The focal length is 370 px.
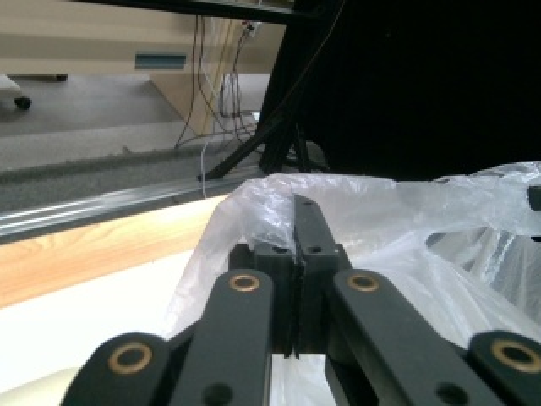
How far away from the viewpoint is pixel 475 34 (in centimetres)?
108.7

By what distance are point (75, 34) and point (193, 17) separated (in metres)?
0.420

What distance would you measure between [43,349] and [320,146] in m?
1.447

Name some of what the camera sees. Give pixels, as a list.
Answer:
- film [283, 210]

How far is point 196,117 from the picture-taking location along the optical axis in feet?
5.370

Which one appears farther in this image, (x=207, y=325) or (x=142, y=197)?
(x=142, y=197)

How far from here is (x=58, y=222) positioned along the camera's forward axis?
1.106 m

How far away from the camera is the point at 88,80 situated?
176.4 cm

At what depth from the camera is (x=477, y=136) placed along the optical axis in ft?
3.608

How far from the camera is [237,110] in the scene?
1.771 m

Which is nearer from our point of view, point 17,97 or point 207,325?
point 207,325

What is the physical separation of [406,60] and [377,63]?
0.431 feet

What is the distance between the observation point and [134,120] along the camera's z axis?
5.375 feet

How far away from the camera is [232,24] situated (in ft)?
4.669

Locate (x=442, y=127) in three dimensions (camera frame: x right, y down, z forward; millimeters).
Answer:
(535, -236, 1187)

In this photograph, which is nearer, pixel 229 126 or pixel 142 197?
pixel 142 197

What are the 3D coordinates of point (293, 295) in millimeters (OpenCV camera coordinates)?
(5, 21, 85)

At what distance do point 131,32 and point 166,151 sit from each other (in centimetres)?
49.0
